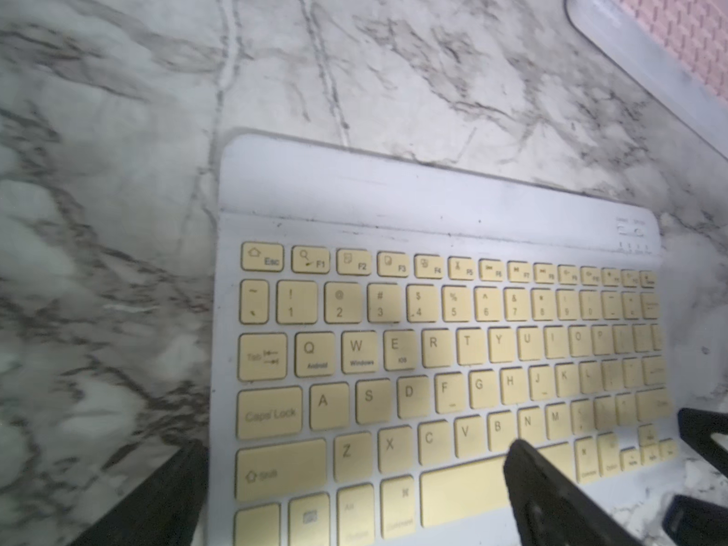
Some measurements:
Which side would I find the pale yellow keypad at 261,255 on relative to my fingers, left or right?
Answer:
Left
What is the remaining forward travel for the fingers to reach the pale yellow keypad at 261,255?
Answer:
0.032 m
Fingertips: closer than 0.2 m to the pink keypad at 706,35?
Answer:
No
